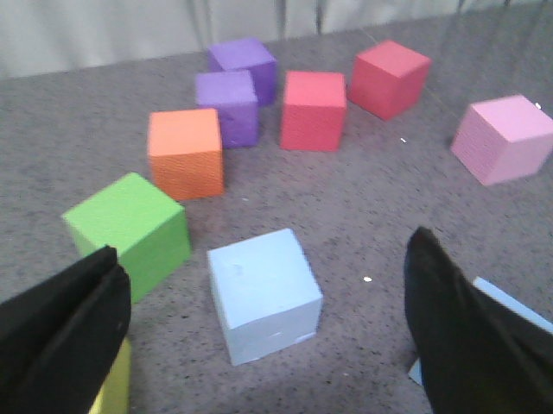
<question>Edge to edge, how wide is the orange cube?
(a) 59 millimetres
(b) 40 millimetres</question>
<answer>a</answer>
